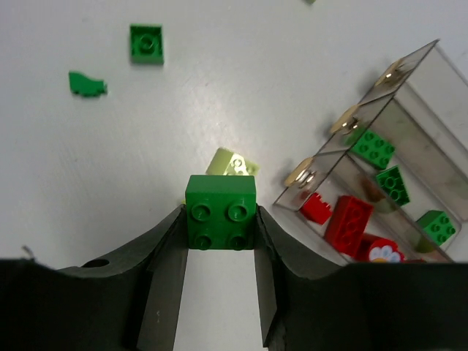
Q: With respect to the dark green lego at column 221, row 201, where is the green brick at column 389, row 179 in depth from the camera: closer or farther?
A: farther
Q: The gripper's maximum opening is 3 in. Is the dark green lego at column 221, row 201 too wide to go between the fingers?
A: no
Q: which direction does the green brick at column 389, row 179 have to move sideways to be centered in the pic?
A: left
Q: In terms of the image's left and right, which way does the dark green lego at column 221, row 201 go to reach the green brick at column 389, row 179?
A: right
